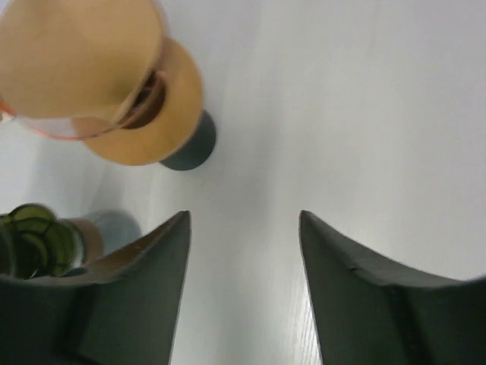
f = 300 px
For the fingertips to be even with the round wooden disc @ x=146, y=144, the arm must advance 10.3 cm.
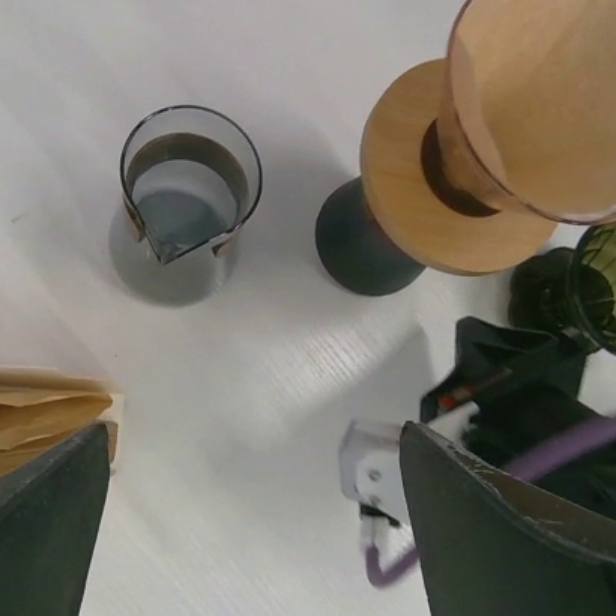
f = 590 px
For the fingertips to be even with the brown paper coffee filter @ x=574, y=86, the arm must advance 19.5 cm.
